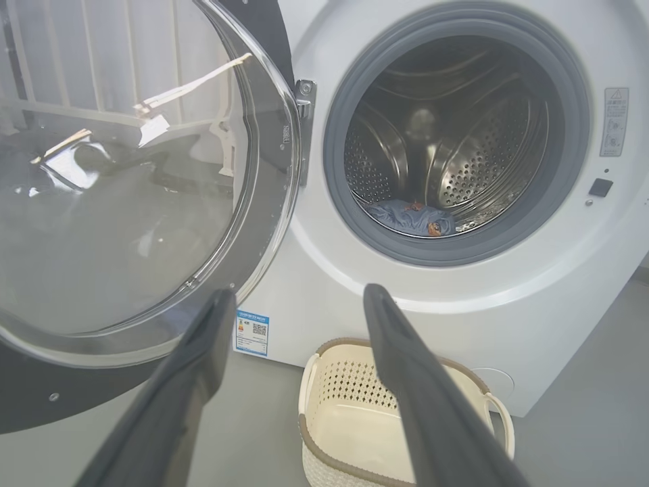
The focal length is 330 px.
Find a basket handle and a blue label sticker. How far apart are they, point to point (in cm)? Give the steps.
Basket handle: at (313, 359), depth ≈ 51.3 cm
Blue label sticker: at (253, 323), depth ≈ 62.7 cm
Gap in the image plane ≈ 11.4 cm
Depth gap = 62.7 - 51.3 = 11.4 cm
Straight-line distance = sqrt(gap in the image plane^2 + depth gap^2) = sqrt(11.4^2 + 11.4^2) = 16.1 cm
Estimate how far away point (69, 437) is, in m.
0.506
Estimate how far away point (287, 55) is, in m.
0.360
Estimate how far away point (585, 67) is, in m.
0.367
